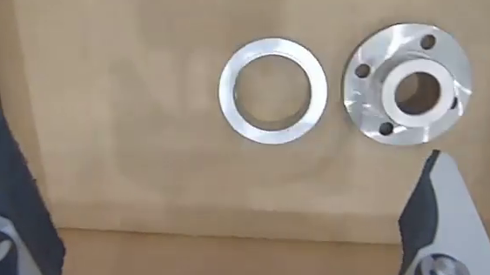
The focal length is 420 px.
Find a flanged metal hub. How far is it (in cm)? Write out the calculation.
Location: (408, 85)
Edges: (342, 84), (472, 84)
Apparent size = 472 − 342 = 130 px
Actual size ≈ 5.7 cm
Depth = focal length × actual size ÷ apparent size = 420 × 5.7 ÷ 130 = 18.4 cm
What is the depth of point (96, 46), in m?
0.209
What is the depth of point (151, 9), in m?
0.199
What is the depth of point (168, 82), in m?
0.209
